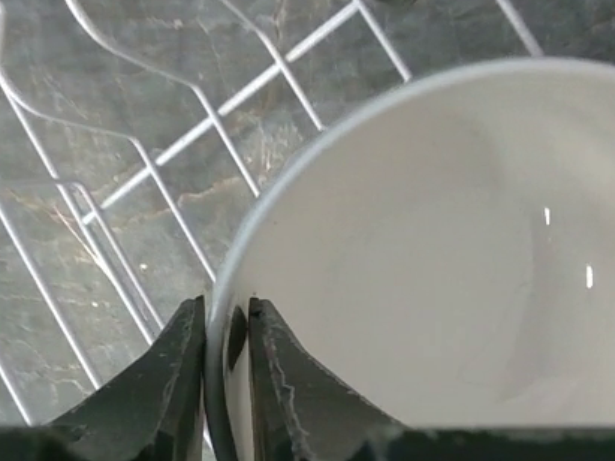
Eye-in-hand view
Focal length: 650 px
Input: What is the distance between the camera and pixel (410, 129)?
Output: About 16.0 centimetres.
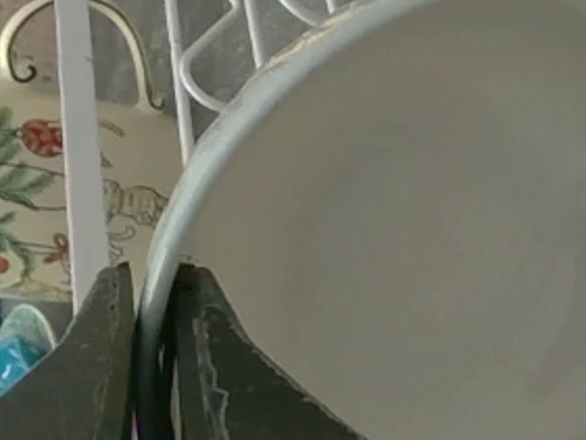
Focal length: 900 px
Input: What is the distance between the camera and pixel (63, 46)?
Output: About 25.7 centimetres.
